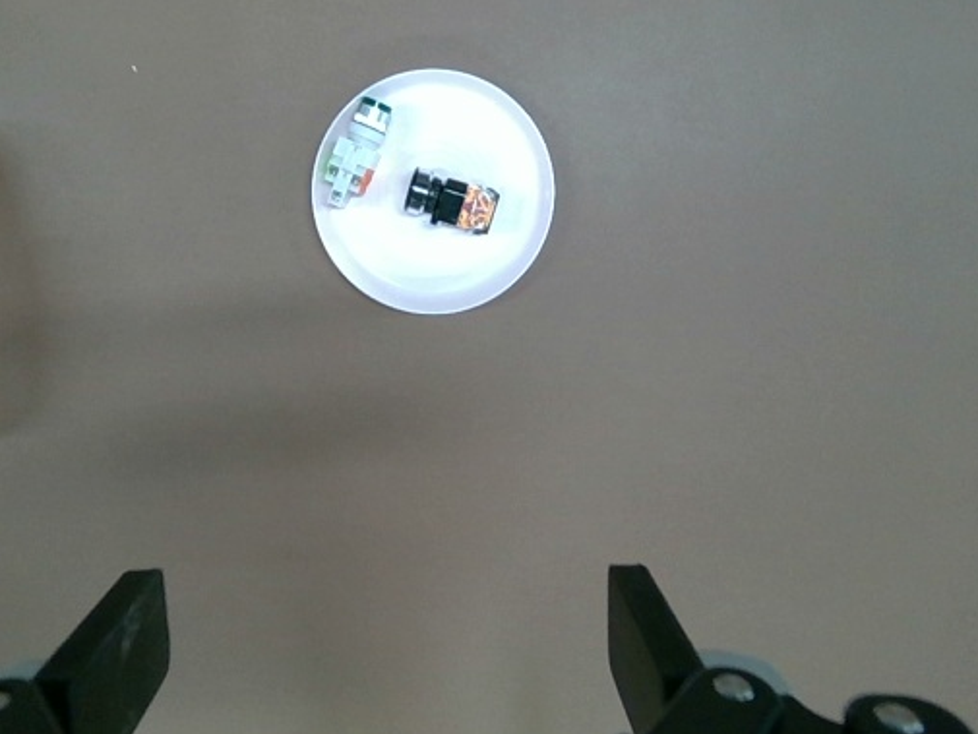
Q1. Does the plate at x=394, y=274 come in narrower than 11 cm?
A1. No

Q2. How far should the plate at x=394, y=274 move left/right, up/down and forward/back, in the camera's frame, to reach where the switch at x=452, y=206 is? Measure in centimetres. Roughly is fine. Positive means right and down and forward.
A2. 4, -5, -3

